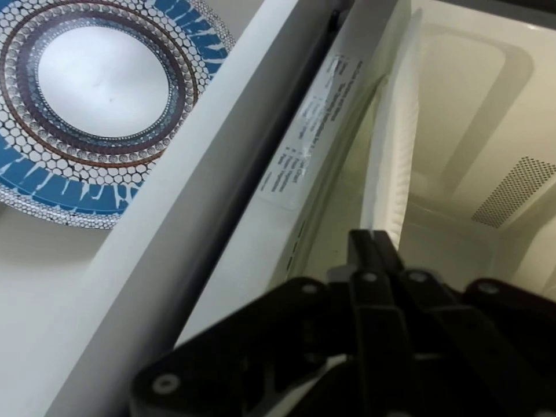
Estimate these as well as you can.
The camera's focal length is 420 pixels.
How far back from the lens is the surface at (x=67, y=111)? -> 22.4 in
Identify whichever of the surface at (x=130, y=136) and the surface at (x=171, y=224) lies farther from the camera. -> The surface at (x=130, y=136)
Based on this photo, what's the distance between the surface at (x=243, y=336) and the surface at (x=130, y=136)? -> 21.9 in
Looking at this photo, what's the depth of the surface at (x=243, y=336)? -> 3.9 in
What is the true 3D distance from the surface at (x=553, y=321) to the surface at (x=313, y=134)? -> 7.4 in
What's the depth of the surface at (x=553, y=321) in this frame? -> 4.0 in
Between the surface at (x=313, y=134) and the surface at (x=475, y=73), which is further from where the shot was taken? -> The surface at (x=475, y=73)
Report the point-to-point distance between the surface at (x=67, y=111) and the surface at (x=171, y=224). -> 17.9 in
